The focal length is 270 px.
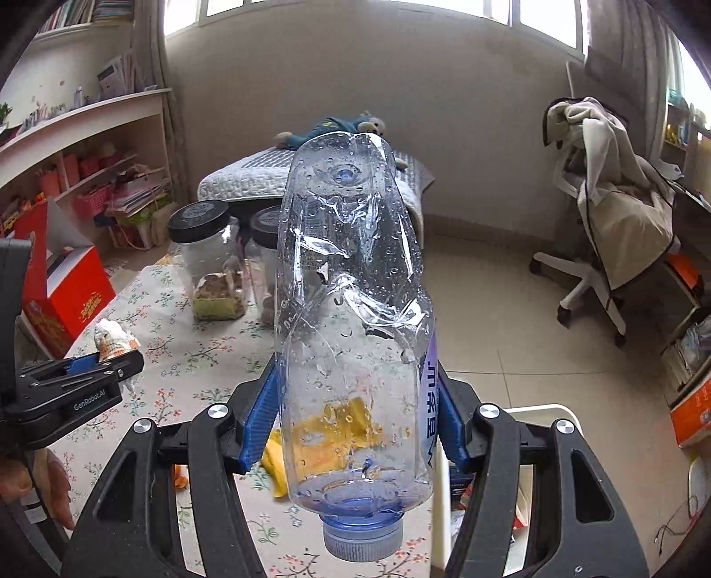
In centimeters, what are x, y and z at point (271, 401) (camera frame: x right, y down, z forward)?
(-3.1, 4.0, 9.1)

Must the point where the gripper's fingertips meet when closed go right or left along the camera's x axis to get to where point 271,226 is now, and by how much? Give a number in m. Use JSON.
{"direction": "left", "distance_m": 0.100}

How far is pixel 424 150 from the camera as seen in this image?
3.336 feet

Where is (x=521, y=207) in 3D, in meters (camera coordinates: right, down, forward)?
(0.783, -0.393, 1.087)

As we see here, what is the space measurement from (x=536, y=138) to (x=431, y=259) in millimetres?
752

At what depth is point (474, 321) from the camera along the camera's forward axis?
0.799m

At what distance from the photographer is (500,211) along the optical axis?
112.2 cm

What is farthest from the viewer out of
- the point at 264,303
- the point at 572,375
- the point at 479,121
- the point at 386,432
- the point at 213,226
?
the point at 479,121

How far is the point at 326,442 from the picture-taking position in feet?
0.254

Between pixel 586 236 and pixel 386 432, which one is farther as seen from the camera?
pixel 586 236

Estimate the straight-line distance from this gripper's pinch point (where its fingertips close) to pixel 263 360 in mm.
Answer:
253

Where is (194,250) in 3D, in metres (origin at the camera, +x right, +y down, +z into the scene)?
(-0.210, -0.053, 0.309)

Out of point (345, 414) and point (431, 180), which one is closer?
point (345, 414)

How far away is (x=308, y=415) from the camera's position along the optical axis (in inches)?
3.25

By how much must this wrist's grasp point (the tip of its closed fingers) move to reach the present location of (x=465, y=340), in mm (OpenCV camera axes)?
(312, 106, 610)

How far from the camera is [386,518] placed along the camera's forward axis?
0.068 metres

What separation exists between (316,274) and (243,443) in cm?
6.3

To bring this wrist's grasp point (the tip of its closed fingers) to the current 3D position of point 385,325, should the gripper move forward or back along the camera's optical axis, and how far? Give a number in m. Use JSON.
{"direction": "back", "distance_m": 0.038}

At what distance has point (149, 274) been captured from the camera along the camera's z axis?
0.460 meters

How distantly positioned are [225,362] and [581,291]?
115.8 centimetres

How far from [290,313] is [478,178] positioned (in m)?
1.212

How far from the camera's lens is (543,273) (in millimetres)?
1041

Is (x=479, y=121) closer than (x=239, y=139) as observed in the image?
Yes

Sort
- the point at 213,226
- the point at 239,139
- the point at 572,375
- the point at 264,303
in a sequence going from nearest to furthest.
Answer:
the point at 213,226
the point at 264,303
the point at 572,375
the point at 239,139

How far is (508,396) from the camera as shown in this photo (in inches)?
23.29

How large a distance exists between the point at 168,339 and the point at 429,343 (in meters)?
0.407

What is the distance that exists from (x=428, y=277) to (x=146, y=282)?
2.827 ft
